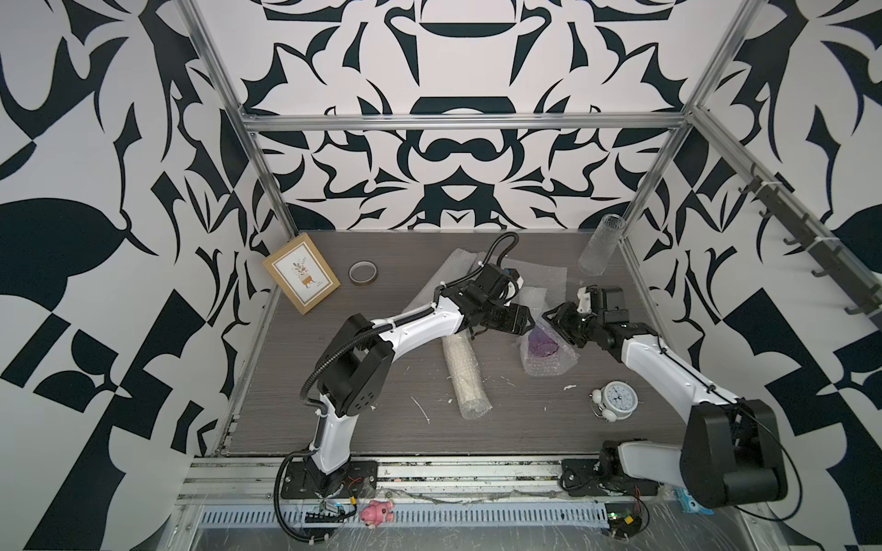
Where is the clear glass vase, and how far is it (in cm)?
(595, 255), 109.0 cm
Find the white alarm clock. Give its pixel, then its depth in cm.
(617, 400), 82.6 cm
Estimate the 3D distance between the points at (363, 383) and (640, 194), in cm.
106.7
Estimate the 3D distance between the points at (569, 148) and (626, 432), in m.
0.770
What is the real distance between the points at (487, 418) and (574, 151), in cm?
78.7
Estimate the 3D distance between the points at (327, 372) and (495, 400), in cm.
48.7
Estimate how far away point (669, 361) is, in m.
0.541
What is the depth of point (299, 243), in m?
0.973
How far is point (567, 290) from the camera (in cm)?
105.2
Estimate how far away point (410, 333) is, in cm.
54.6
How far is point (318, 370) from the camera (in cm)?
43.3
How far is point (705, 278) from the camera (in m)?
0.889
